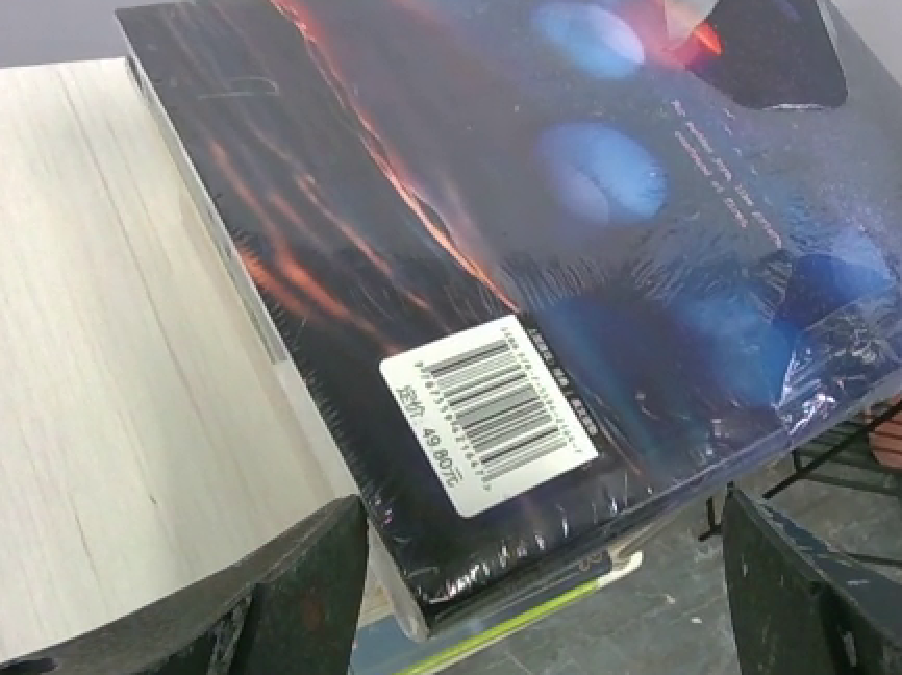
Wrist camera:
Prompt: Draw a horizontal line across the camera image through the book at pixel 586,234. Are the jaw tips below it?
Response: Yes.

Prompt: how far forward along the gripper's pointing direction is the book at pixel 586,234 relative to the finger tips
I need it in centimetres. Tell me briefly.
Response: Roughly 7.0 cm.

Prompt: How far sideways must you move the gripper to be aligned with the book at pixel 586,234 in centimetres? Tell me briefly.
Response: I'd say 0.9 cm right.

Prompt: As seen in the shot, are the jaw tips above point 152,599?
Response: Yes.

